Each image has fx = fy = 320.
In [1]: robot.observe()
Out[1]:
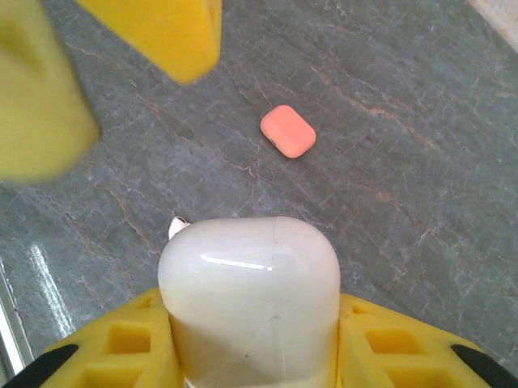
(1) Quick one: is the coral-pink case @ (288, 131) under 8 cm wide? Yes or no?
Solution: Yes.
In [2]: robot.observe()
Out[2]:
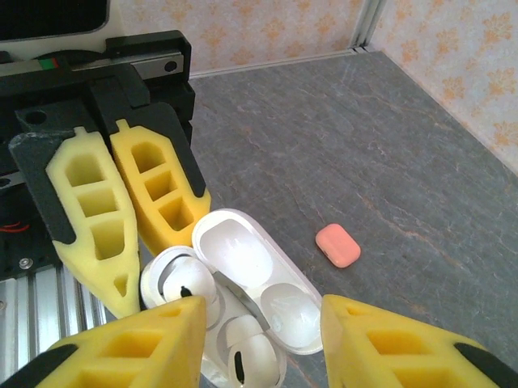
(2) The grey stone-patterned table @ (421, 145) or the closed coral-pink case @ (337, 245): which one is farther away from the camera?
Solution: The grey stone-patterned table.
